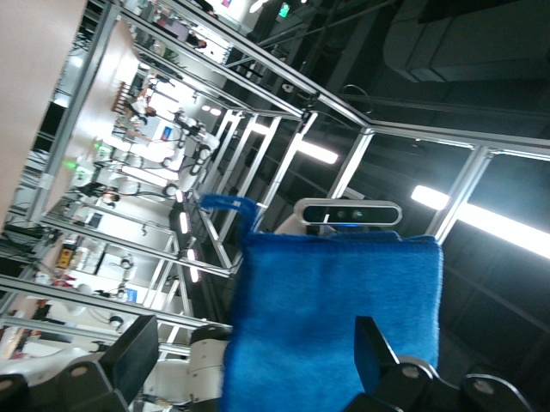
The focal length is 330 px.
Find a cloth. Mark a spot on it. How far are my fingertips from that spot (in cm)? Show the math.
Where the fingertips would meet: at (256, 335), depth ≈ 16.4 cm
Cloth: at (304, 287), depth ≈ 21.4 cm
Forward = object depth - fingertip depth = 21.4 - 16.4 = 5.0 cm
Right of the fingertips ≈ 2.8 cm
Down from the fingertips ≈ -1.2 cm
Total distance = √(forward² + right² + down²) = √(5.0² + 2.8² + (-1.2)²) = 5.9 cm
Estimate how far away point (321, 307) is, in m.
0.22
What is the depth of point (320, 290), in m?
0.22
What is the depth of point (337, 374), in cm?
22.0
